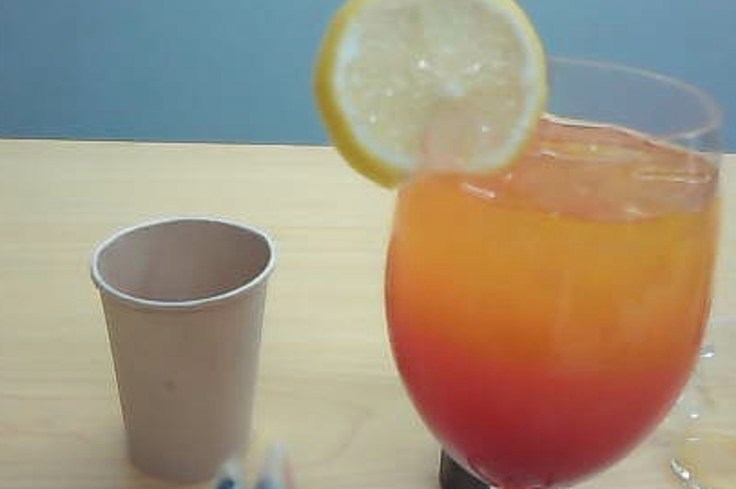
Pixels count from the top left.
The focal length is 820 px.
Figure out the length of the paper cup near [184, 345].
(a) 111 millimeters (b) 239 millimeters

a

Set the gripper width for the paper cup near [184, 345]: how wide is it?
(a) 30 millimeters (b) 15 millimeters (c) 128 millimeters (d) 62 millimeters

d

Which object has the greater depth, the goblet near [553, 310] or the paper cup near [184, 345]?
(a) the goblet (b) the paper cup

b

